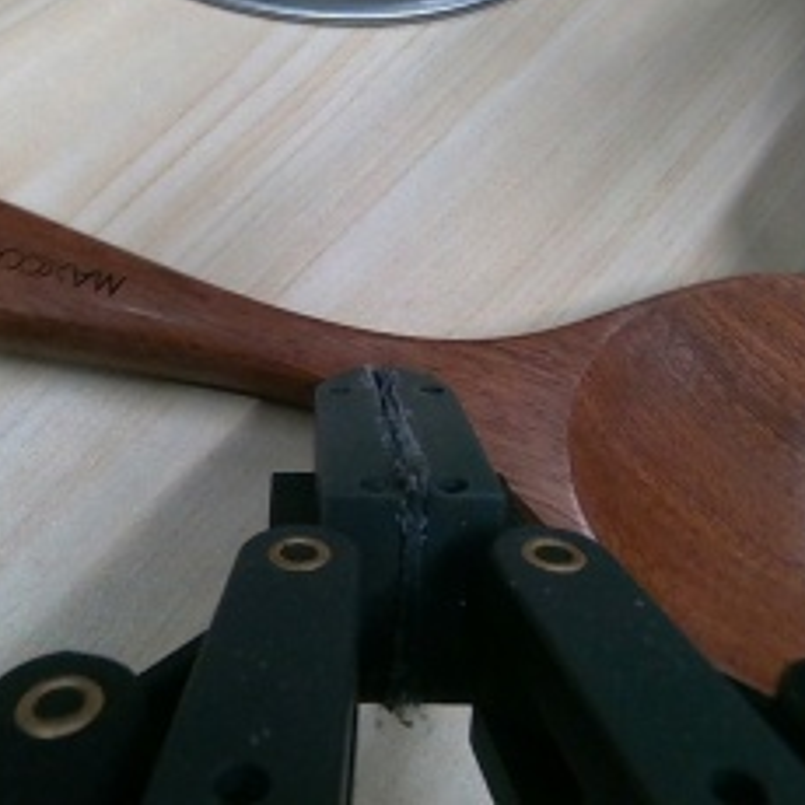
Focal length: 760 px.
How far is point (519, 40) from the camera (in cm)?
15.7
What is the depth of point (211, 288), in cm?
11.3
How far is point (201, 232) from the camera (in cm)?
13.2
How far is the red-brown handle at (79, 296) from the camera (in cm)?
11.5
